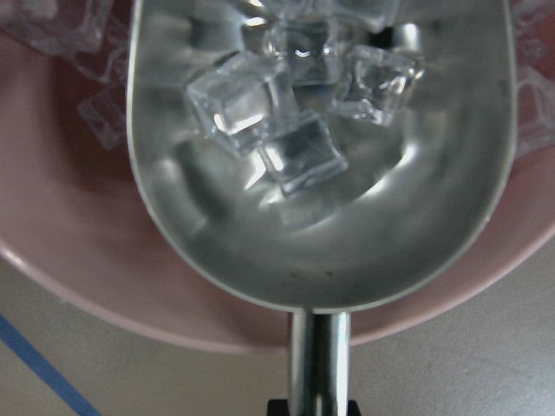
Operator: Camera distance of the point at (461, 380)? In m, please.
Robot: roughly 0.262 m
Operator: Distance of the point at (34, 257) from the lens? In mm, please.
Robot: roughly 108 mm
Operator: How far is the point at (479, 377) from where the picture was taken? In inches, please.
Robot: roughly 10.4 in
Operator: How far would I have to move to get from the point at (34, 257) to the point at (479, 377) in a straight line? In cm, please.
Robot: roughly 27.1 cm
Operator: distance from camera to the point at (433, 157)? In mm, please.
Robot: roughly 117 mm
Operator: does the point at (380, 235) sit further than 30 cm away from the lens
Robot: no
